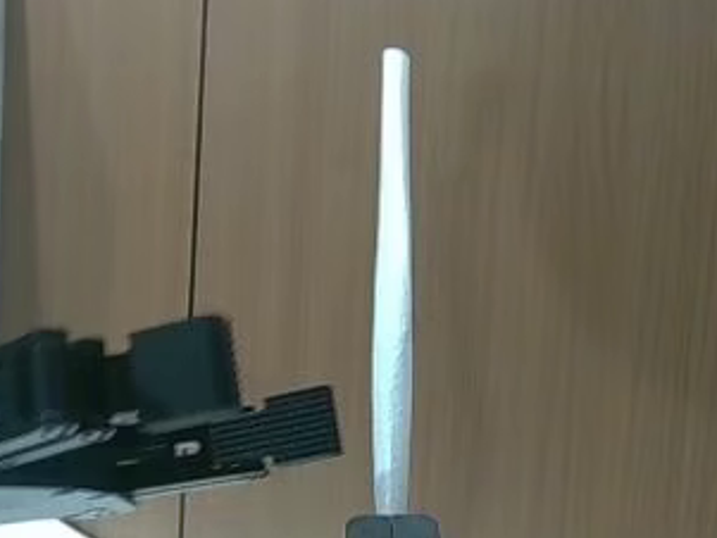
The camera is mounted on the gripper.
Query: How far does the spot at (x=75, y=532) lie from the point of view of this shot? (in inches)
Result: 30.9 inches.
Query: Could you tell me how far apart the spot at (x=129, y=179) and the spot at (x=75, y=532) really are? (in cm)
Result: Straight line: 31.1 centimeters.
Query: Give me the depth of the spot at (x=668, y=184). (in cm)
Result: Depth: 38.9 centimeters.
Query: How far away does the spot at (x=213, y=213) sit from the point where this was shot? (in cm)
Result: It's roughly 62.8 centimeters from the lens.
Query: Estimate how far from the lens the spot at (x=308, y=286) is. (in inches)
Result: Close to 21.9 inches.
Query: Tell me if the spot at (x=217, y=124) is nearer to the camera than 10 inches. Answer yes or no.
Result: no
